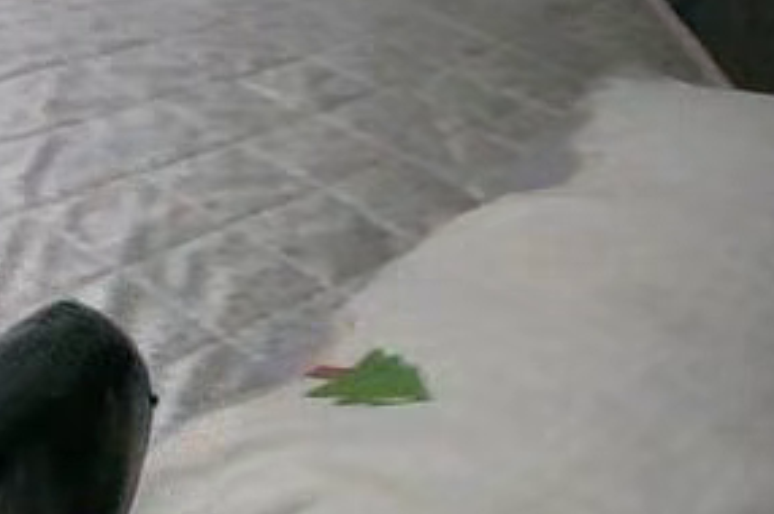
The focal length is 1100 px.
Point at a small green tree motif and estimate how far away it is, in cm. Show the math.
Location: (382, 382)
Endpoints: (312, 377), (420, 377)
Span in pixels = 420 - 312 = 108 px
True span ≈ 4.7 cm
Depth = focal length * true span / span in pixels = 1100 * 4.7 / 108 = 47.9 cm
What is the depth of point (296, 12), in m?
1.096
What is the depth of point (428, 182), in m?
0.858
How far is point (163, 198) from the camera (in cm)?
78.8
